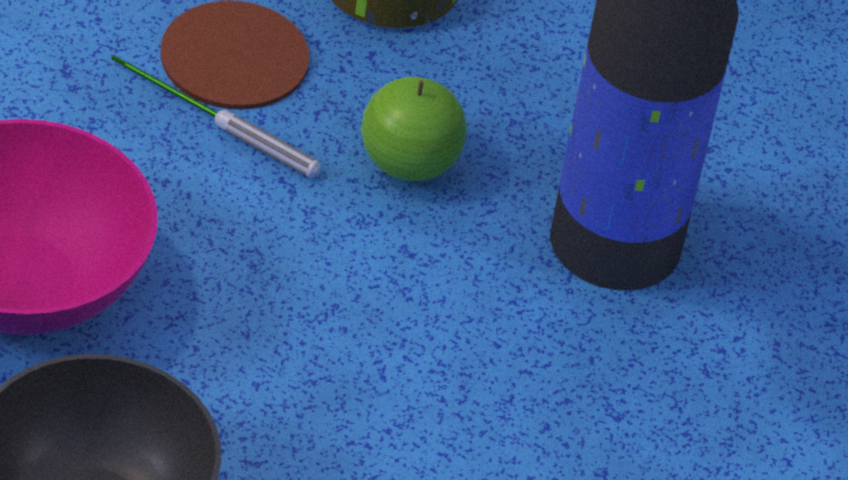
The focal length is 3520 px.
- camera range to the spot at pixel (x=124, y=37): 6.8 feet
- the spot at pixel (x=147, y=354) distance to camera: 6.3 feet
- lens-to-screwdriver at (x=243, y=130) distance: 6.6 feet
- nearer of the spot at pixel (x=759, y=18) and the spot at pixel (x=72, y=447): The spot at pixel (x=72, y=447)
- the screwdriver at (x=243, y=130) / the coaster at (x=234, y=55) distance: 0.2 feet
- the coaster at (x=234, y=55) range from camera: 6.8 feet
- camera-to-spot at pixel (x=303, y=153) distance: 6.6 feet
